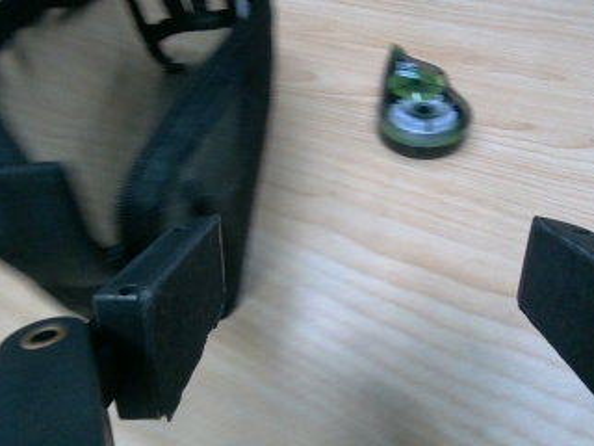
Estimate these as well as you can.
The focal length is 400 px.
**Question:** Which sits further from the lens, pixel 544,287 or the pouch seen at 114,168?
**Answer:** pouch seen at 114,168

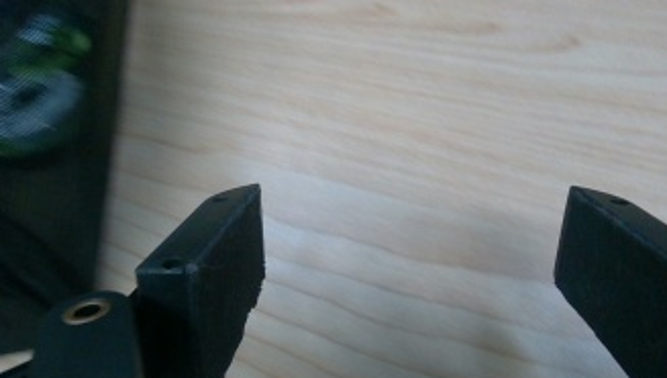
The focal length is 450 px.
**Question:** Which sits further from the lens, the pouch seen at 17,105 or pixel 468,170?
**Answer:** pixel 468,170

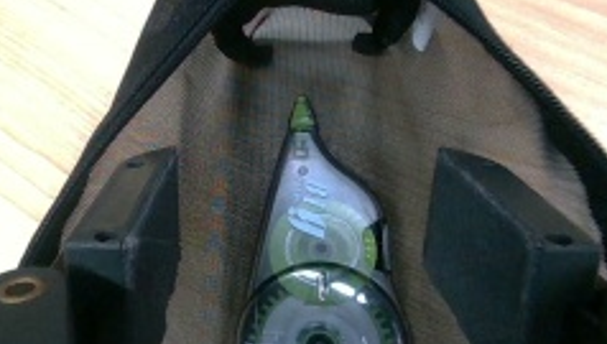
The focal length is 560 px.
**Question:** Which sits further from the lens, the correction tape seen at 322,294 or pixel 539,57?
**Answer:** pixel 539,57

